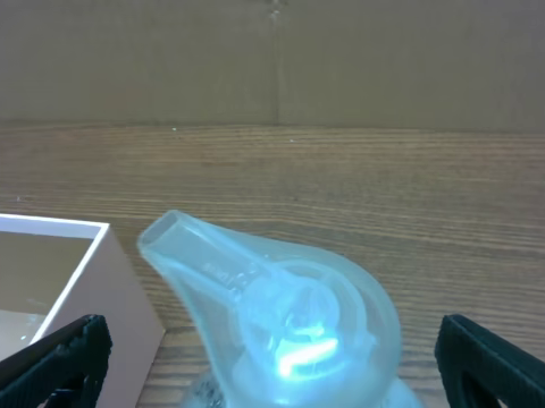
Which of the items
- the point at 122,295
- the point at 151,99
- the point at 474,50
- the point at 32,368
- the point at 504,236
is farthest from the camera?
the point at 151,99

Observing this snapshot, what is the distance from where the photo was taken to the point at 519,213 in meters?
0.306

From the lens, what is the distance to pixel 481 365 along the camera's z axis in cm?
7.5

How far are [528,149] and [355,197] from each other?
192 mm

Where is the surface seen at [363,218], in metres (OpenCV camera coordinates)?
(0.077, 0.012, 0.313)

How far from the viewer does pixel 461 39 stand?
1.105 ft

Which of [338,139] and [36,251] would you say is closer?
[36,251]

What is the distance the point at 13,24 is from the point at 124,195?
0.224 metres

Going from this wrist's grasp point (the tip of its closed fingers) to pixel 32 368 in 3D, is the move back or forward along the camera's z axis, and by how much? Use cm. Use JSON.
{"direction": "back", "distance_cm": 2.8}

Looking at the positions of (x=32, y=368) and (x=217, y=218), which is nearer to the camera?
(x=32, y=368)

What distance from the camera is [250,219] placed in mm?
320

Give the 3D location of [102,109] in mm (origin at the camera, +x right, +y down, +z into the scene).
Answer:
(-207, -115, 443)

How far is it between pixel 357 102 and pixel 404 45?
72mm

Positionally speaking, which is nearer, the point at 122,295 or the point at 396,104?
the point at 122,295

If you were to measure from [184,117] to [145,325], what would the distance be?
0.920 ft

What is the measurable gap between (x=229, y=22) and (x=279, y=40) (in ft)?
0.168

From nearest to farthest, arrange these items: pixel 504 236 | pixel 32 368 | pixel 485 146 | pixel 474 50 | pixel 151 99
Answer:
pixel 32 368 → pixel 504 236 → pixel 474 50 → pixel 485 146 → pixel 151 99

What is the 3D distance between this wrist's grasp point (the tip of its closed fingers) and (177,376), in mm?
158

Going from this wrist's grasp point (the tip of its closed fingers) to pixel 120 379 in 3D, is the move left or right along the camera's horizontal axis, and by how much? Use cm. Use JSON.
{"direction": "left", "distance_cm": 8.0}

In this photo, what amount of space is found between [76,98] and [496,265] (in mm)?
465

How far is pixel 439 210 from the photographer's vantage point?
31.4 cm

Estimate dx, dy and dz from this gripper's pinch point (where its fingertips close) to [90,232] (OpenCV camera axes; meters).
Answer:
(-0.089, -0.020, 0.085)

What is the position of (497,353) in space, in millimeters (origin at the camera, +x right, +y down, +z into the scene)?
(44, 29, 71)

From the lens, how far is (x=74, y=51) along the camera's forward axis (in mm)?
393

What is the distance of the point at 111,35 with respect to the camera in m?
0.376

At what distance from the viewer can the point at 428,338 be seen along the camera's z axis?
9.15 inches

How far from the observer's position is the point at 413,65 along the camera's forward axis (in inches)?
14.16
